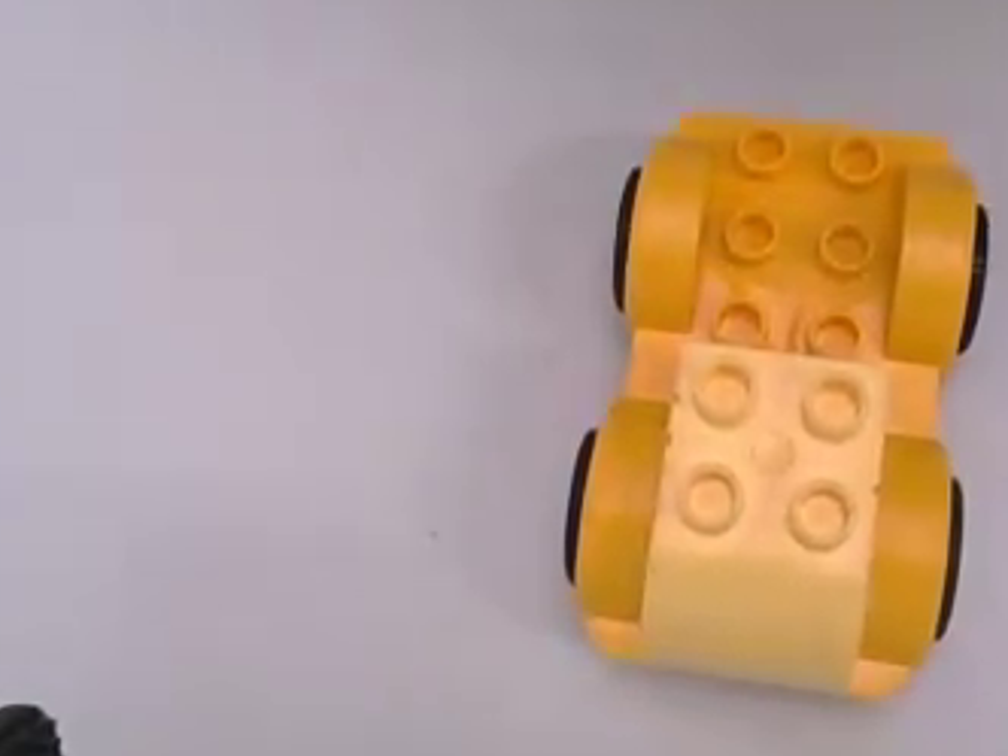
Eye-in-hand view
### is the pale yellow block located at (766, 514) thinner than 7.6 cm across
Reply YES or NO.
YES

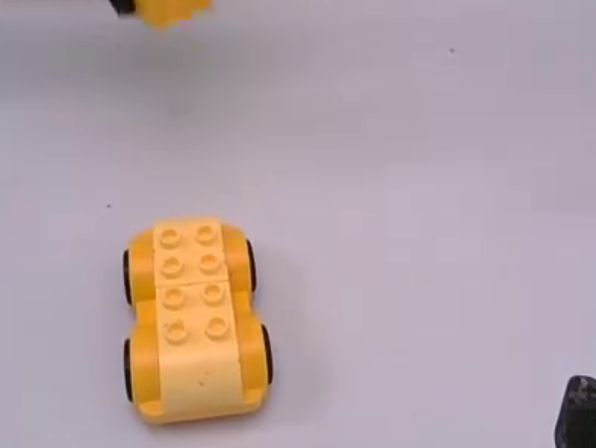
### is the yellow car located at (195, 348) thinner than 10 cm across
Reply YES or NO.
YES

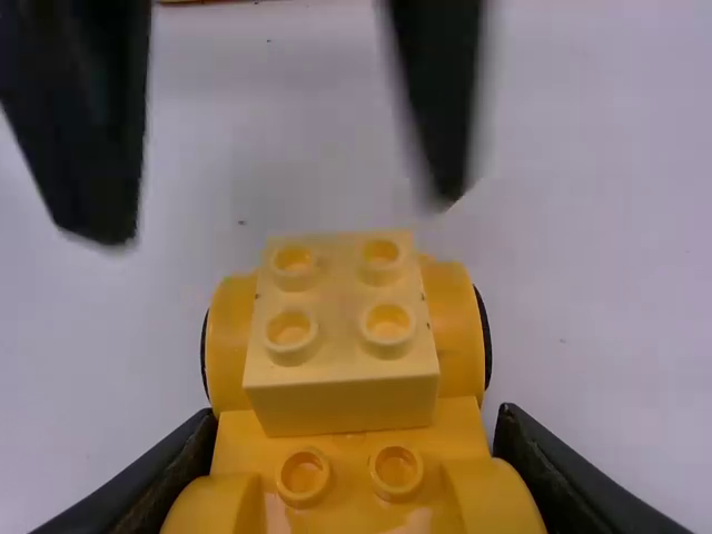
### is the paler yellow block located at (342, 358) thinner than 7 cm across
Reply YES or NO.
YES

